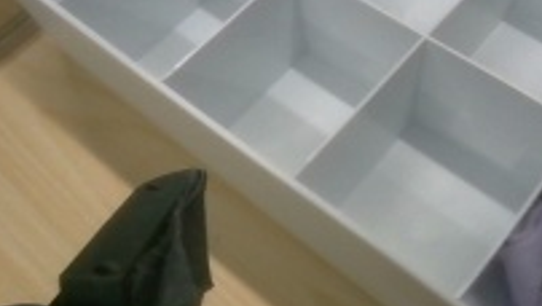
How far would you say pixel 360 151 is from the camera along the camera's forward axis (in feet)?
0.73

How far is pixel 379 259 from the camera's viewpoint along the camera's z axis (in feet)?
0.50

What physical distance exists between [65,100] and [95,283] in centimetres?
23.4

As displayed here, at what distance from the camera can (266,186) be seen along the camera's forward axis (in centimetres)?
18.3

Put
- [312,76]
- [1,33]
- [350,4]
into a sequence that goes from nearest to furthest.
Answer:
[350,4] → [312,76] → [1,33]

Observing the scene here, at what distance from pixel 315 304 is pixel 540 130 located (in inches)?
4.10

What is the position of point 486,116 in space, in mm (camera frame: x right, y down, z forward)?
(80, -13, 209)

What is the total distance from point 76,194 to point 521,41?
0.21 meters

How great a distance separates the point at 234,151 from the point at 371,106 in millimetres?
57

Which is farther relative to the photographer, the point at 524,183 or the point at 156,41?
the point at 156,41

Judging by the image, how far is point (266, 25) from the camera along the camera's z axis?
0.24 m

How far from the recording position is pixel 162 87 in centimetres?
18.0

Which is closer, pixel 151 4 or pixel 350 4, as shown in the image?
pixel 350 4

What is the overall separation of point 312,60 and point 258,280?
0.340 feet

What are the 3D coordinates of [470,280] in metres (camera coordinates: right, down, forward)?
(0.059, 0.038, 0.168)

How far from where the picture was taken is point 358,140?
0.696 feet

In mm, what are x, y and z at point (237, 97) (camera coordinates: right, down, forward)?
(-14, -23, 253)

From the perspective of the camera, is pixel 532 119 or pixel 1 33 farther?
pixel 1 33

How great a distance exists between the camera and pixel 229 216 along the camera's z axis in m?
0.24

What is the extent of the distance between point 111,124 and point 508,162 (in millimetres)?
174

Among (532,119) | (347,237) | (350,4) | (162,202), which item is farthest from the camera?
(350,4)

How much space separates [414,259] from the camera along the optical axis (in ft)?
0.73

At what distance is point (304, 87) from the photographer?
0.27m
